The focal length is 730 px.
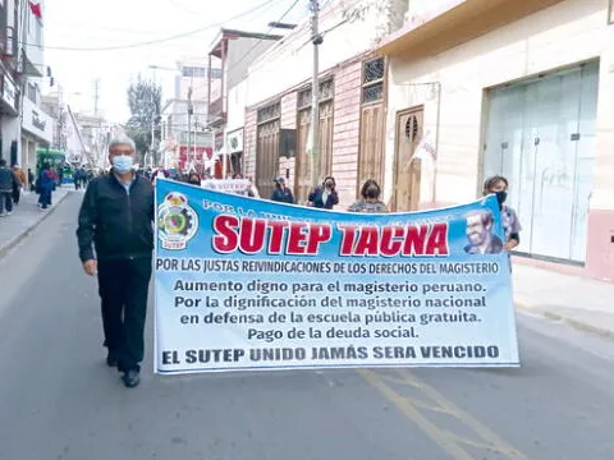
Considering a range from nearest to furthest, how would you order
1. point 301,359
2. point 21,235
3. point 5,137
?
point 301,359 → point 21,235 → point 5,137

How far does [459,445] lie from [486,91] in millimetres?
12697

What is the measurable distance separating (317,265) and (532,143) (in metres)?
9.70

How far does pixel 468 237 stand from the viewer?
640 centimetres

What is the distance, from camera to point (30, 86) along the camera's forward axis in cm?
4738

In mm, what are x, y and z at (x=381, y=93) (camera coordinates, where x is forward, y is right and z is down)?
(21481, 2191, -3987)

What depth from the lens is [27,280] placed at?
35.6ft

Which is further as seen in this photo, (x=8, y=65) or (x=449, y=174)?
(x=8, y=65)

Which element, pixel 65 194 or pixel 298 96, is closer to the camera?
pixel 298 96

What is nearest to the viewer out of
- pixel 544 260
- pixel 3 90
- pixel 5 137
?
pixel 544 260

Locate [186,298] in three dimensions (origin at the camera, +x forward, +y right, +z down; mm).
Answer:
(5718, -943, 534)

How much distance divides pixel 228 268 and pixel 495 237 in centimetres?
238

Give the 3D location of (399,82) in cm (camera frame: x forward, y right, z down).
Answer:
(2037, 257, -410)

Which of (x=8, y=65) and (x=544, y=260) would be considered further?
(x=8, y=65)

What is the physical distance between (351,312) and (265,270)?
80 centimetres

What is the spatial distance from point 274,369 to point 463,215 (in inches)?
84.3

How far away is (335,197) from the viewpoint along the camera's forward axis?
53.9ft

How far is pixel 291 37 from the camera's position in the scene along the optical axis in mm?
30388

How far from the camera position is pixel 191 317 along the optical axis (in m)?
5.69

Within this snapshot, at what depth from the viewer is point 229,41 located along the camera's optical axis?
148ft

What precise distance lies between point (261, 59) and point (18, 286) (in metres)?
27.4

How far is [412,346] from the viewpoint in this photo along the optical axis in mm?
6102

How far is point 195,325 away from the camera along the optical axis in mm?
5683
